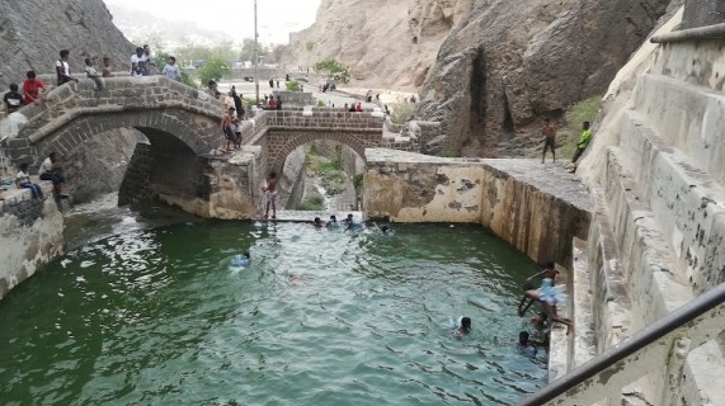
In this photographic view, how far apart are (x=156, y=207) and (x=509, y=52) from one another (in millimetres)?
17400

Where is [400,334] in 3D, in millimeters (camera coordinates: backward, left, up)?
(-11703, -783, -2704)

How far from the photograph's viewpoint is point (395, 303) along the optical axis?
42.9 ft

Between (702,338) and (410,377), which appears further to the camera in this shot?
(410,377)

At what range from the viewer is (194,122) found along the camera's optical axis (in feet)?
59.0

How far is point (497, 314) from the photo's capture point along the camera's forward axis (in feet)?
40.8

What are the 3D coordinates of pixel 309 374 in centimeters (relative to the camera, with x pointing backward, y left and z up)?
(-1018, 96, -309)

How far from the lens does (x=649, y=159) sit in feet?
26.1

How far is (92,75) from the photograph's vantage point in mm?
15492

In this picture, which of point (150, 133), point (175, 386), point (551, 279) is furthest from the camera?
point (150, 133)

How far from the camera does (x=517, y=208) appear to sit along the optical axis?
16389 mm

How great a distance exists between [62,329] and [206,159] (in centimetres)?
785

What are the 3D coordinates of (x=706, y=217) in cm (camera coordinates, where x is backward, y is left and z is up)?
(-485, -292, -12)

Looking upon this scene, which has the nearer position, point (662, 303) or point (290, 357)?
point (662, 303)

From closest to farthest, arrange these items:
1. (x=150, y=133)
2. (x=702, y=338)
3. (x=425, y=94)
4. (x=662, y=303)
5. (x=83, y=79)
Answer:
(x=702, y=338), (x=662, y=303), (x=83, y=79), (x=150, y=133), (x=425, y=94)

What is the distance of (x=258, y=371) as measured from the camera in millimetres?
10315

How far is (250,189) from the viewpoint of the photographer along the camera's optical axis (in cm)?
1856

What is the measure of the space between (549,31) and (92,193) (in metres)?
20.8

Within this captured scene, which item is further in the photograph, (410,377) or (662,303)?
(410,377)

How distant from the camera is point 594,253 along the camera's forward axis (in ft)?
32.4

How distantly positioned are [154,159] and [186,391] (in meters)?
12.8

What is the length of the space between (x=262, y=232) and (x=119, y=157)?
1233cm

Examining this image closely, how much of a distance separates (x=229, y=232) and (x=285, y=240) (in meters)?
1.92
